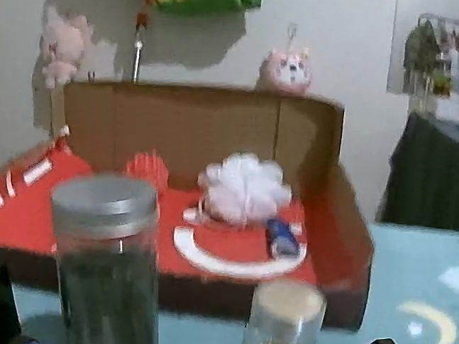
(1) In this picture, how far from the camera is the white plush toy at (245, 189)? Round it.
Solution: 0.45 metres
(2) In this picture, how far from the camera is the cardboard box at (194, 125)? Round it.
Solution: 0.52 metres
(3) In this picture, how far from the camera is the small jar at (103, 218)? Round it.
Solution: 0.20 metres
(4) Could you tell me whether the white plush toy at (245, 189) would fit into a gap 0.1 metres wide?
Solution: Yes
